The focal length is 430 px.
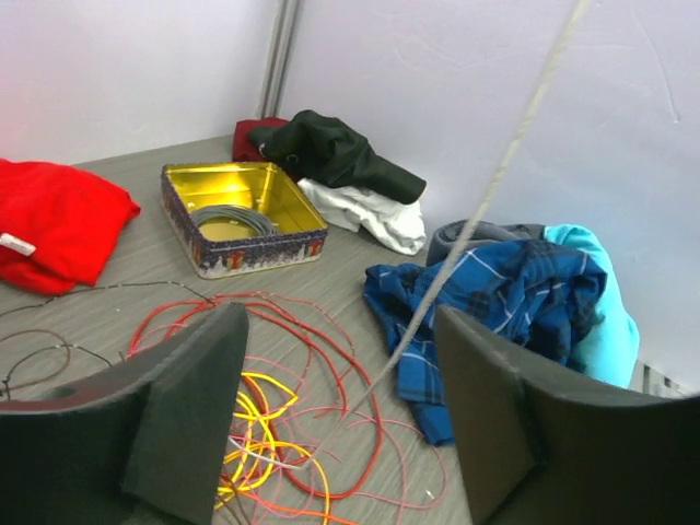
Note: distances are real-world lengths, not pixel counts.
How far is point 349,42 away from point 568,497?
75.5 centimetres

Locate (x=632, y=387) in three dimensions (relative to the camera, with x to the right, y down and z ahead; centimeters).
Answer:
(38.3, 16.7, 57.8)

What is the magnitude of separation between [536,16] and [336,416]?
543 millimetres

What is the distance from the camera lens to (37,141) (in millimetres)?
531

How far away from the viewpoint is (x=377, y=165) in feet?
1.933

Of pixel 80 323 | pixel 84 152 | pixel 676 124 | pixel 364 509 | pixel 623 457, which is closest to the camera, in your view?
pixel 623 457

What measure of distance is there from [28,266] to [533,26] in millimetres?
640

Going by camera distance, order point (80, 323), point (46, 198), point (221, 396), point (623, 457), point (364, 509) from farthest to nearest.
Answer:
point (46, 198) → point (80, 323) → point (364, 509) → point (221, 396) → point (623, 457)

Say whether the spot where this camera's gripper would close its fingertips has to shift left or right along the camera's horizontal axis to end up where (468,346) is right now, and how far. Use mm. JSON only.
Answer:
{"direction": "right", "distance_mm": 29}

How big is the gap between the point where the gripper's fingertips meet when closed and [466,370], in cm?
6.6

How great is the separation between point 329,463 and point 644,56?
570mm

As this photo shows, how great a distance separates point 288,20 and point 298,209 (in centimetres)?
35.5

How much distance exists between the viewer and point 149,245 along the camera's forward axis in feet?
1.672

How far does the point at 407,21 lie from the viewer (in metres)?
0.635

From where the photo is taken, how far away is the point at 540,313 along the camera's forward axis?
0.468 metres

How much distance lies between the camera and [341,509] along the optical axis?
13.52 inches

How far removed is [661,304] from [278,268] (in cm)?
52.3

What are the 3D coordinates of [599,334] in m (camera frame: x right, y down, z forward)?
(0.265, 0.074, 0.453)

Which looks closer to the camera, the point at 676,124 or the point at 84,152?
the point at 676,124

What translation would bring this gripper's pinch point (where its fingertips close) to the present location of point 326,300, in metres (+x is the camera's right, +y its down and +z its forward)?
(-0.027, 0.026, 0.382)

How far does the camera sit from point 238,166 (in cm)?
61.8

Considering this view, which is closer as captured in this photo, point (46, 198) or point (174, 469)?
point (174, 469)

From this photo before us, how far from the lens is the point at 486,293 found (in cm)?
45.7

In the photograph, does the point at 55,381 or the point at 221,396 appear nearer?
the point at 221,396

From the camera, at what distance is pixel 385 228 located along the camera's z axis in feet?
2.115

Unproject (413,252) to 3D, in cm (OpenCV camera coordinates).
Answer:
(9.7, -2.0, 66.6)

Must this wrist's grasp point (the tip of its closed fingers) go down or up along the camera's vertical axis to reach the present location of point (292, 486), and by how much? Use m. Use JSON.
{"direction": "down", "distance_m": 0.161}
